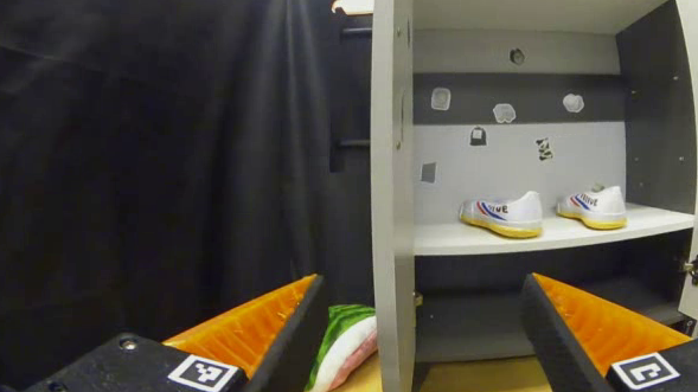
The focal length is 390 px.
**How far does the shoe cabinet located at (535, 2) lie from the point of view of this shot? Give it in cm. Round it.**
53 centimetres

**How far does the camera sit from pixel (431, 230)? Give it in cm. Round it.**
62 centimetres

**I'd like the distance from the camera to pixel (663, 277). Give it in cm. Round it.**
53 centimetres

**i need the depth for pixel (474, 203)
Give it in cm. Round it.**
62 centimetres

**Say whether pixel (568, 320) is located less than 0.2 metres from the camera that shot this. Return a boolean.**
true

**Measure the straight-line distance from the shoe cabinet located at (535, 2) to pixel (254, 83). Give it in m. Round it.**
0.76 metres

